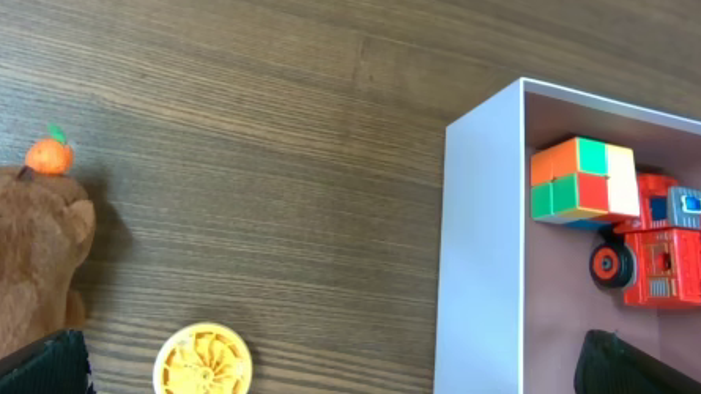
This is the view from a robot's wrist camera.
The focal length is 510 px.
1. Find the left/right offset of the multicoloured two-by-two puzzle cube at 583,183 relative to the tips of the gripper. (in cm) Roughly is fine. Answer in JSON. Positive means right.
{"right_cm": 16}
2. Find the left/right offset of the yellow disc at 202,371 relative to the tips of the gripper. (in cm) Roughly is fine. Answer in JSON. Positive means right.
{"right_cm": -7}
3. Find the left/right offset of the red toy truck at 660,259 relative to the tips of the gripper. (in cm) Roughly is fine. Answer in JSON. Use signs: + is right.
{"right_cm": 22}
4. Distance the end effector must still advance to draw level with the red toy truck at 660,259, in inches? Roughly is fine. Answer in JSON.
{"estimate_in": 8}
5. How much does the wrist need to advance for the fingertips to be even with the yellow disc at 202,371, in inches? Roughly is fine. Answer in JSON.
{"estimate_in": 5}
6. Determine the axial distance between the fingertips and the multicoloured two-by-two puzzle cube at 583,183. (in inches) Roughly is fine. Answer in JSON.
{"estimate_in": 9}
